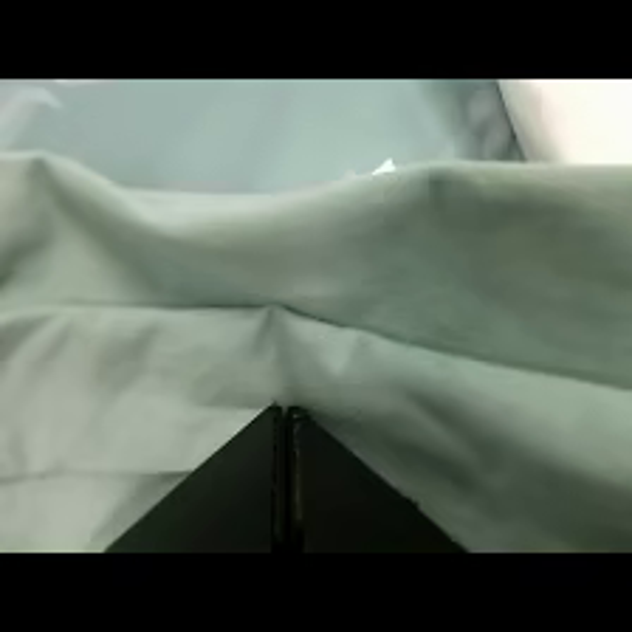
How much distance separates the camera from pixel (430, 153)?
28.7 centimeters
